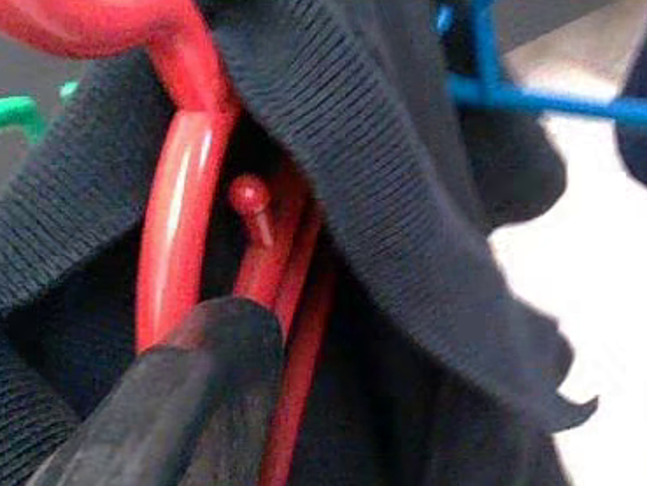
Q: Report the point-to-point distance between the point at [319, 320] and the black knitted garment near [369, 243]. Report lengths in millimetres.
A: approx. 25 mm
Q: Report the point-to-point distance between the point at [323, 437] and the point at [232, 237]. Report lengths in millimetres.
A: approx. 46 mm
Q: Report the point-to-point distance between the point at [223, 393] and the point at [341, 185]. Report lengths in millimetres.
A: approx. 40 mm
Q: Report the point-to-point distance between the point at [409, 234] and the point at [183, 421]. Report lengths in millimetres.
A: approx. 52 mm
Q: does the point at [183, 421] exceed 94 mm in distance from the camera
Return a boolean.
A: false
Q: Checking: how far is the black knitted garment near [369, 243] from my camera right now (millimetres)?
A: approx. 105 mm
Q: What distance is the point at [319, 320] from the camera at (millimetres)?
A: approx. 125 mm
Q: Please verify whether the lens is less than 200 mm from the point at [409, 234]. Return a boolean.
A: true
